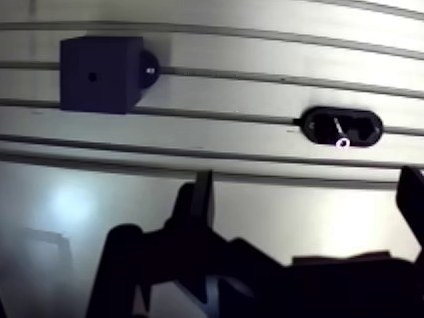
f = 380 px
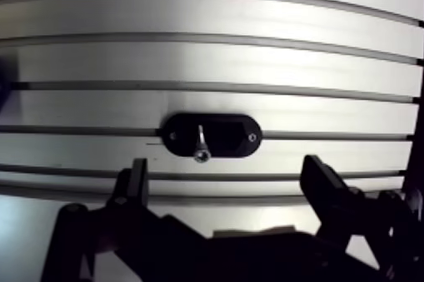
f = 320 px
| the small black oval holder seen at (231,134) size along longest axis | 11 cm |
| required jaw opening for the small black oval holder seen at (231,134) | 4 cm |
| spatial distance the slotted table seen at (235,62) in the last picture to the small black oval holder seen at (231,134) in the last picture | 7 cm |
